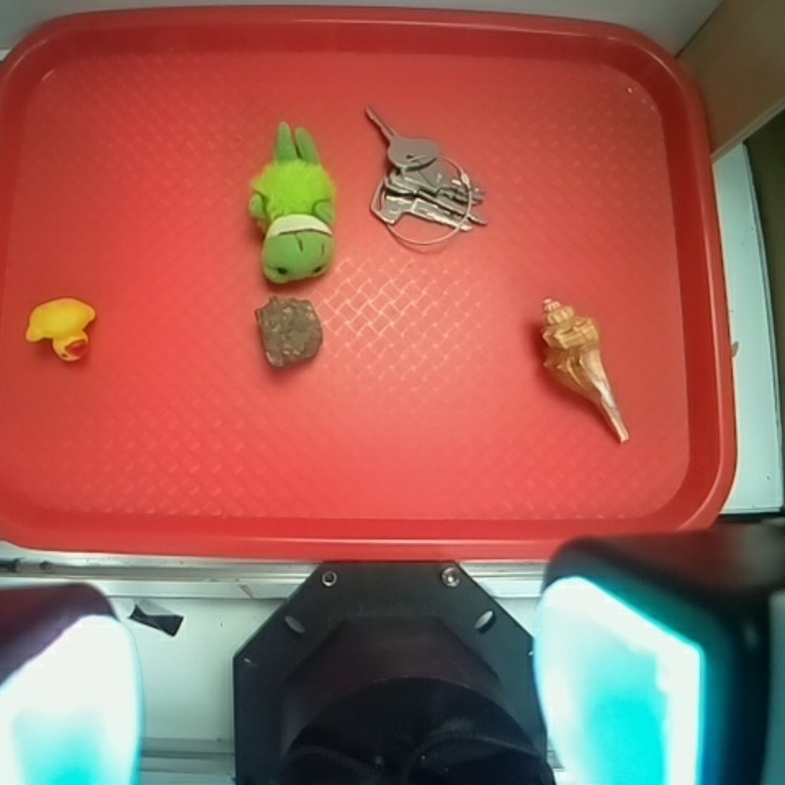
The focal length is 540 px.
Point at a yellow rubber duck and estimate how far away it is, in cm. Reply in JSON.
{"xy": [64, 324], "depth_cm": 26.9}
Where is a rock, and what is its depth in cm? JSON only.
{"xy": [290, 327], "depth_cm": 26.1}
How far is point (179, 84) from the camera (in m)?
0.297
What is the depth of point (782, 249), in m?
0.292
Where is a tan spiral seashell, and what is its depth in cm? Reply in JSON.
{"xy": [581, 365], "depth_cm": 26.9}
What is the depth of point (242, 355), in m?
0.286
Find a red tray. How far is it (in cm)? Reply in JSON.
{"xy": [339, 493], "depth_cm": 28.3}
